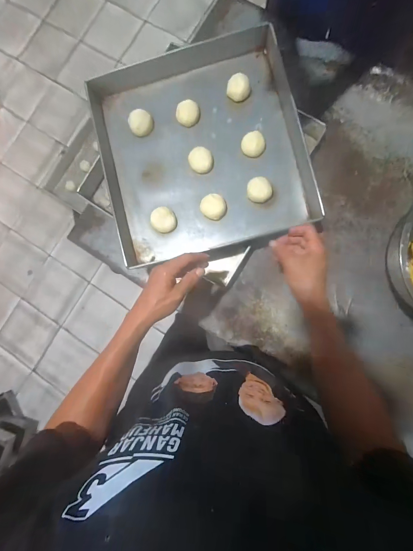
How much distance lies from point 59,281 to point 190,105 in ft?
4.367

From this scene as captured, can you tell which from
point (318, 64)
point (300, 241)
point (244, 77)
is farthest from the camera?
point (318, 64)

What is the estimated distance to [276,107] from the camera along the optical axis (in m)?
0.613

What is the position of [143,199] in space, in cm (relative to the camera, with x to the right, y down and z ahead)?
(-15.7, -18.9, 63.5)

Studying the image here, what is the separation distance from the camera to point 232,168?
2.045 ft

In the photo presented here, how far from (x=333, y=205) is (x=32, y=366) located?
174.9cm

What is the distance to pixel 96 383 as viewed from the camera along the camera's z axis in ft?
1.214

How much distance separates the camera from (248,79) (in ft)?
1.967

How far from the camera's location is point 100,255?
70.4 centimetres

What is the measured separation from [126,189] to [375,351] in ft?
2.443

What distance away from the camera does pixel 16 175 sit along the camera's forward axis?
1470 mm

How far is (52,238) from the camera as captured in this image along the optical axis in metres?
1.544

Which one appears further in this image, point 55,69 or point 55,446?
point 55,69

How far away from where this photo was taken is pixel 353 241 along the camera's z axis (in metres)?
0.643

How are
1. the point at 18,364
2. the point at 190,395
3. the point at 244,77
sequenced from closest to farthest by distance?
1. the point at 190,395
2. the point at 244,77
3. the point at 18,364

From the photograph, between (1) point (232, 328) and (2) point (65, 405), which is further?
(1) point (232, 328)

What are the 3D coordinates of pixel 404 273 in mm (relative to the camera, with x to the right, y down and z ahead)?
(394, -4, 505)

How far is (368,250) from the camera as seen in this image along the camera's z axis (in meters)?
0.637

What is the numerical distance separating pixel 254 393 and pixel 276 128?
0.591m

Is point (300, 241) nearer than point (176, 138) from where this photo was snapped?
Yes

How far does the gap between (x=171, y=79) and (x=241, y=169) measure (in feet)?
0.932

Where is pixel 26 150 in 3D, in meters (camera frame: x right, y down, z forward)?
(-1.171, -0.811, 1.650)

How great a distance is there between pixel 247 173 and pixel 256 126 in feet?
0.375
